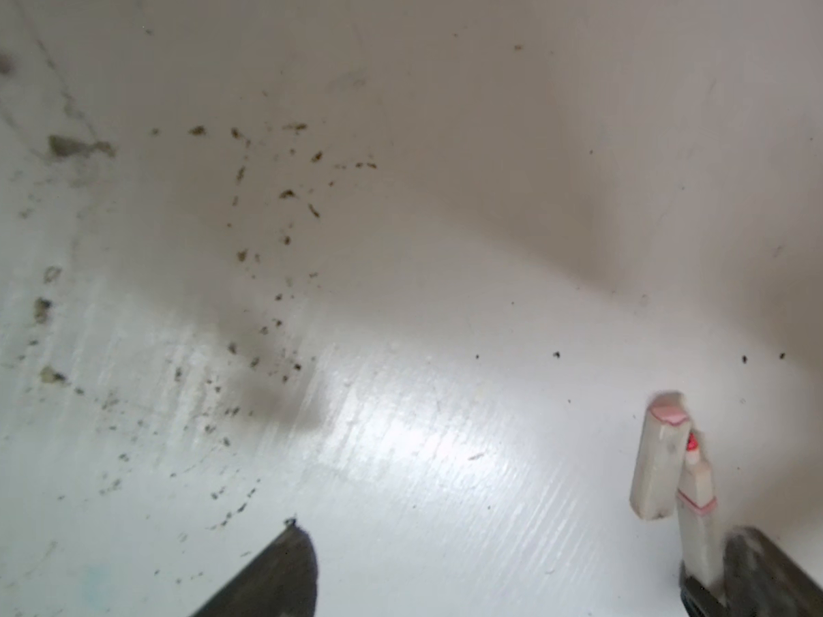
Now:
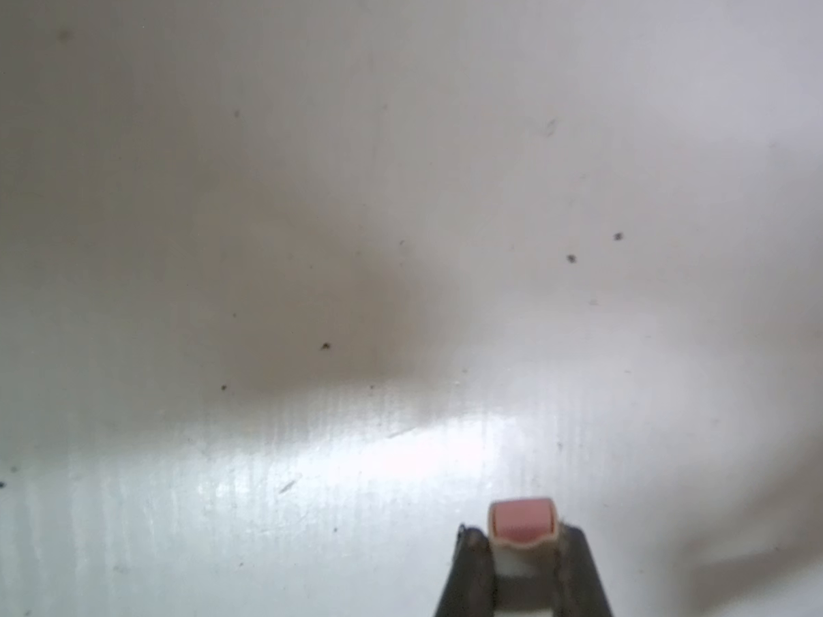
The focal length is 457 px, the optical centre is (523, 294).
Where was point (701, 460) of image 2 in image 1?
hidden
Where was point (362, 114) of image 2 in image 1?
[665, 191]
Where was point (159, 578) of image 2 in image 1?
[355, 492]
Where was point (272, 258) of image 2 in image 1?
[556, 272]
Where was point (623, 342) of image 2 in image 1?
[747, 444]
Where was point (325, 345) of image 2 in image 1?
[555, 356]
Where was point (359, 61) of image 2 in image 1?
[682, 151]
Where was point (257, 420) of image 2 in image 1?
[482, 395]
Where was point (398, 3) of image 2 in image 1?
[726, 119]
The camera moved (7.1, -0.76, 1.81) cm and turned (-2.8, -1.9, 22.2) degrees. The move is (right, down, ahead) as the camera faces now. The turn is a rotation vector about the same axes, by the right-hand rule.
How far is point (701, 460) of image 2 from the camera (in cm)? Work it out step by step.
Same point in image 1: hidden, so can't triangulate
Depth by eye ~ 18.5 cm
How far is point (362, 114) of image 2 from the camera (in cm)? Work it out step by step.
Same point in image 1: (665, 191)
Lens distortion: small, but non-square pixels can throw off triangulation
Depth by eye ~ 11.3 cm
